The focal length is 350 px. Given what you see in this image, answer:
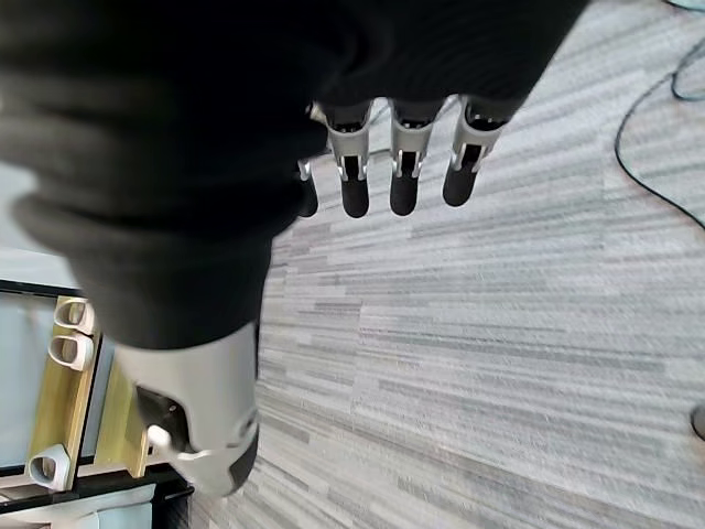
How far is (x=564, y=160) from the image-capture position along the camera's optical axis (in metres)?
0.614

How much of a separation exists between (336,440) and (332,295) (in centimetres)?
37.6

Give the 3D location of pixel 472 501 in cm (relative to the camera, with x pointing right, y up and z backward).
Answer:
(24.1, -39.6, -61.5)

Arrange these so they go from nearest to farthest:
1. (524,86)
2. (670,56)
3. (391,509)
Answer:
(524,86) → (670,56) → (391,509)

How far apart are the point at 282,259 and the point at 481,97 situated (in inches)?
45.24

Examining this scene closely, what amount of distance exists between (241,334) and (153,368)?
0.052 feet

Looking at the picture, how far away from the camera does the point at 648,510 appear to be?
451 millimetres

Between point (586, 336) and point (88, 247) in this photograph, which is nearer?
point (88, 247)

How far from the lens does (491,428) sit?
61.7 cm

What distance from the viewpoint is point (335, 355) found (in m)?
0.926

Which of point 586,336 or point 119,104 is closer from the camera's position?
point 119,104

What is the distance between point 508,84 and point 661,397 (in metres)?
0.607

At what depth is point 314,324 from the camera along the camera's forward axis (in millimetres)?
1011

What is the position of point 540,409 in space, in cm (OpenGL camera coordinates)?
(33.6, -21.4, -57.1)

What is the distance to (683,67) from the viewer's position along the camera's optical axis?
1.676 feet

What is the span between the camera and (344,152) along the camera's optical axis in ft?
0.462

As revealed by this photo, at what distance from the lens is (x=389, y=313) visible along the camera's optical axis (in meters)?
0.826

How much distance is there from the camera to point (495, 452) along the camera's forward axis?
0.606 metres

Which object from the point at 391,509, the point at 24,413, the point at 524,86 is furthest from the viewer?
the point at 24,413

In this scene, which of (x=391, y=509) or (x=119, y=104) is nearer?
(x=119, y=104)

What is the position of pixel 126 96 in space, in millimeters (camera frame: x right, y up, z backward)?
(-24, 21, -40)

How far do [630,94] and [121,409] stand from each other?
1.472 metres

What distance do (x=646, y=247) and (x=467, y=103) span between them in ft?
1.912
